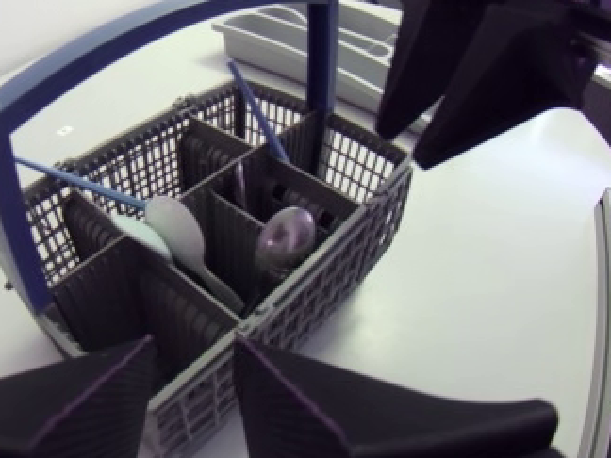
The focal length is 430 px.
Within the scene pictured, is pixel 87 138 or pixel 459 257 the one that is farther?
pixel 87 138

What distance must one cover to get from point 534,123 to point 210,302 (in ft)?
2.086

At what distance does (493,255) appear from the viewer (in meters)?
0.386

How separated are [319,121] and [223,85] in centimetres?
7.7

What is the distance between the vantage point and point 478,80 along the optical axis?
15.1 cm

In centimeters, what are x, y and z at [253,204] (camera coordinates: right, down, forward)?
(-3.3, -1.6, 27.4)

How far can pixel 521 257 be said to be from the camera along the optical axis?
391mm

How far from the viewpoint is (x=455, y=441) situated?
0.041 metres

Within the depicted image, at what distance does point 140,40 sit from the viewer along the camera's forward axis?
132mm

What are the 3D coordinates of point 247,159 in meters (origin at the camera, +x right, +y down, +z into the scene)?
(-0.033, -0.041, 0.245)

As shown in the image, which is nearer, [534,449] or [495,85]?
[534,449]

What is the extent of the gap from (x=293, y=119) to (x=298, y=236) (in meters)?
0.143

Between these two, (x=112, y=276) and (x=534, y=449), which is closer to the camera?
(x=534, y=449)

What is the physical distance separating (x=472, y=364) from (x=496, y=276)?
0.101 meters

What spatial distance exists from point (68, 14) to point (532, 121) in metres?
0.827

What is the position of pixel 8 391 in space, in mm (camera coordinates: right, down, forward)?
(-43, 25, 49)

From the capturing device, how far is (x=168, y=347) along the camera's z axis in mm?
225

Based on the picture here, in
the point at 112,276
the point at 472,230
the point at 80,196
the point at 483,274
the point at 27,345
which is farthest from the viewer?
the point at 472,230

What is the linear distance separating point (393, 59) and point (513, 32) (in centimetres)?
7.0

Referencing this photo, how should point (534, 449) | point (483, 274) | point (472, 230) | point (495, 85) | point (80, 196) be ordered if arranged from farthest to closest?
point (472, 230) → point (483, 274) → point (80, 196) → point (495, 85) → point (534, 449)

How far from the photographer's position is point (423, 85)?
7.67 inches

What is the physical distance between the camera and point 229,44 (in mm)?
583

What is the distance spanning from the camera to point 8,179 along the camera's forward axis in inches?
4.39
